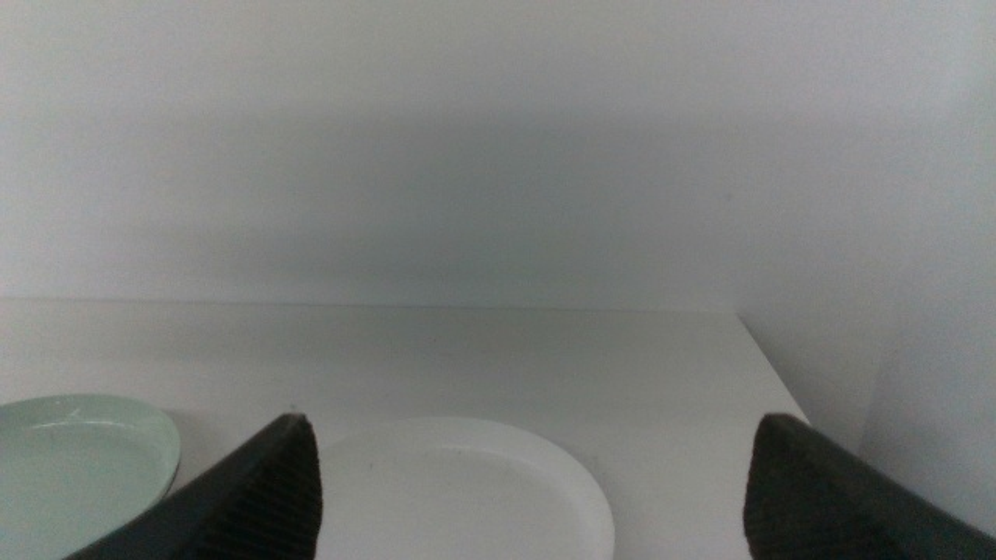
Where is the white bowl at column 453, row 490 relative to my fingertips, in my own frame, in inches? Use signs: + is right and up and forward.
-1.3, -7.5, +9.9
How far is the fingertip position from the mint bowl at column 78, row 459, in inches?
16.7
